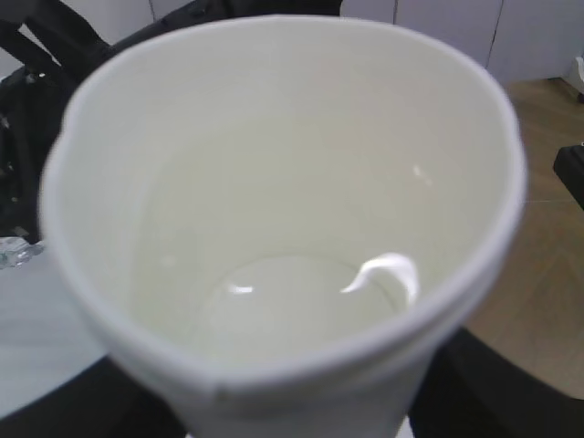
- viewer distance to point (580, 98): 1.91 m
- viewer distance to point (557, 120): 1.79 m
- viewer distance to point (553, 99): 1.91 m
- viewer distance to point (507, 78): 1.92 m
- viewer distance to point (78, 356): 0.30 m
